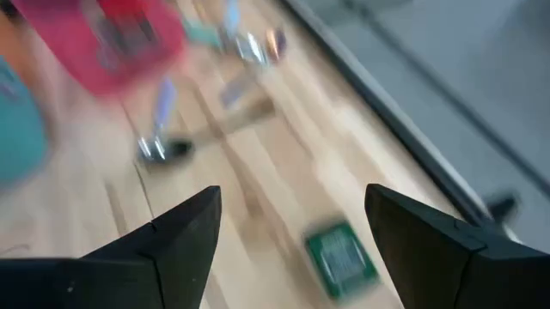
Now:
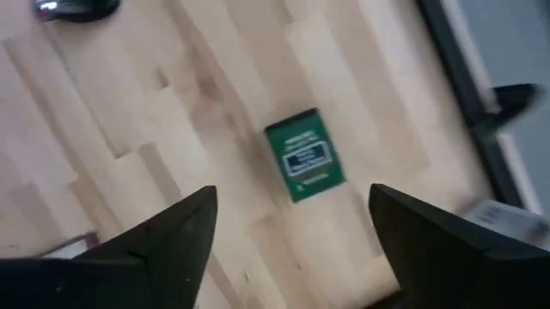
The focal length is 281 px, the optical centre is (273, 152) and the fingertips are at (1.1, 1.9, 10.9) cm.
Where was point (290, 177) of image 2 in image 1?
[328, 276]
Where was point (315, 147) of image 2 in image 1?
[348, 247]
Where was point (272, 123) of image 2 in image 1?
[309, 236]
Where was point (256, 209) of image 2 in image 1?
out of view
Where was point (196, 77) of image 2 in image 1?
[245, 203]
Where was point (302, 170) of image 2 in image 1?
[340, 269]
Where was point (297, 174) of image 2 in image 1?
[334, 273]
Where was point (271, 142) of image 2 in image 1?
[310, 249]
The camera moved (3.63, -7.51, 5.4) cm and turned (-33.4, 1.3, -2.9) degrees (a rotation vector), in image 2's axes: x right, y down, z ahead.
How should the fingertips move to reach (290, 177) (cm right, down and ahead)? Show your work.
In image 1: (328, 276)
Lens distortion: small
With the camera's turn undone = (328, 276) rotated by (33.4, -1.3, 2.9) degrees = (316, 107)
Shift in y = 107 − 177 = -70 px
Pixels from centre = 107 − 152 = -45 px
Depth = (focal length × move down − pixels from centre × move ahead) ÷ shift = (281 × (-7.51) − (-45) × 5.4) ÷ (-70) = (-2110.31 − (-243)) ÷ (-70) = -1867.31 ÷ (-70) = 26.7 cm
Right of the camera = (x − centre x) × depth ÷ focal length = (290 − 273) × 26.7 ÷ 281 = 1.6 cm
Down from the camera = (y − centre y) × depth ÷ focal length = (177 − 152) × 26.7 ÷ 281 = 2.4 cm
From the fingertips = (right, down, depth) − fingertips = (1.6, 2.4, 26.7) − (1.1, 1.9, 10.9) = (0.5, 0.5, 15.8) cm
Is that point where the fingertips would close? no
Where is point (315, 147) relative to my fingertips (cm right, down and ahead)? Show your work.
In image 1: (348, 247)
Lens distortion: small
With the camera's turn undone = (348, 247) rotated by (33.4, -1.3, 2.9) degrees = (339, 82)
Shift in y = 82 − 147 = -65 px
Pixels from centre = 82 − 152 = -70 px
Depth = (focal length × move down − pixels from centre × move ahead) ÷ shift = (281 × (-7.51) − (-70) × 5.4) ÷ (-65) = (-2110.31 − (-378)) ÷ (-65) = -1732.31 ÷ (-65) = 26.7 cm
Right of the camera = (x − centre x) × depth ÷ focal length = (315 − 273) × 26.7 ÷ 281 = 4.0 cm
Down from the camera = (y − centre y) × depth ÷ focal length = (147 − 152) × 26.7 ÷ 281 = -0.5 cm
From the fingertips = (right, down, depth) − fingertips = (4.0, -0.5, 26.7) − (1.1, 1.9, 10.9) = (2.9, -2.4, 15.8) cm
Is that point where the fingertips would close? no
